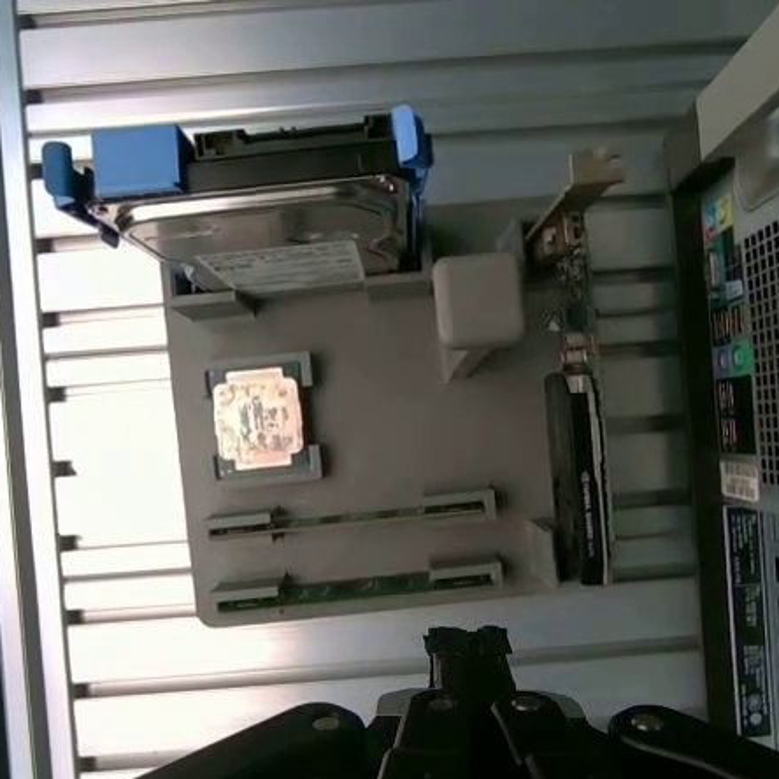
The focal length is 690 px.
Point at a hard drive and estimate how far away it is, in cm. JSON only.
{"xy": [281, 211], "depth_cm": 22.4}
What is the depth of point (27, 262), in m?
0.366
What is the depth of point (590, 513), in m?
0.287
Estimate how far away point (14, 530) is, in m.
0.365
